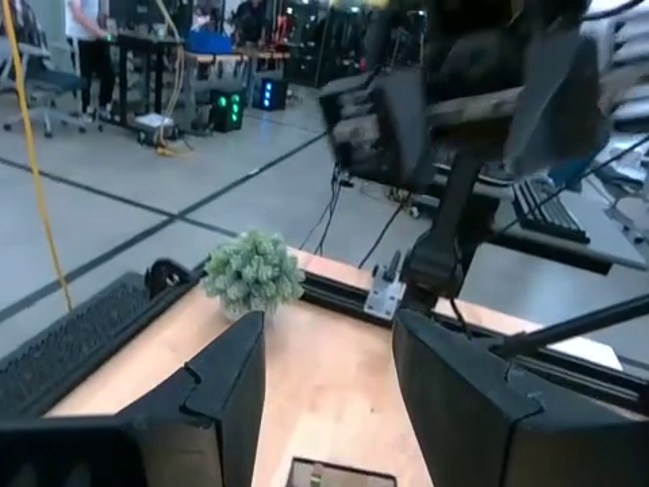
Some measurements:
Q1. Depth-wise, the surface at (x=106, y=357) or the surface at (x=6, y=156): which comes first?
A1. The nearer to the camera, of the surface at (x=106, y=357) and the surface at (x=6, y=156), is the surface at (x=106, y=357).

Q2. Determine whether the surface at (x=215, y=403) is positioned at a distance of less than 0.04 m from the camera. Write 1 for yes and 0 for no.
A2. 0

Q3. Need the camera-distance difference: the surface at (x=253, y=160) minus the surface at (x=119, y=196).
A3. The front-to-back separation from the surface at (x=119, y=196) back to the surface at (x=253, y=160) is 1.32 m.

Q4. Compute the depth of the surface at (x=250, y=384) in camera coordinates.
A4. The image puts the surface at (x=250, y=384) at a depth of 0.08 m.

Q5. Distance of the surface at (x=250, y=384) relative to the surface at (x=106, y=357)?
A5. Measured in 3D, the distance from the surface at (x=106, y=357) to the surface at (x=250, y=384) is 0.54 m.

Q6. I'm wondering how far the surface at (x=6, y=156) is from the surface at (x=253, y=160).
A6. Measured point to point, the surface at (x=253, y=160) and the surface at (x=6, y=156) are 2.08 m apart.

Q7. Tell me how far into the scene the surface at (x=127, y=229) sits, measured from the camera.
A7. The camera depth at the surface at (x=127, y=229) is 2.60 m.

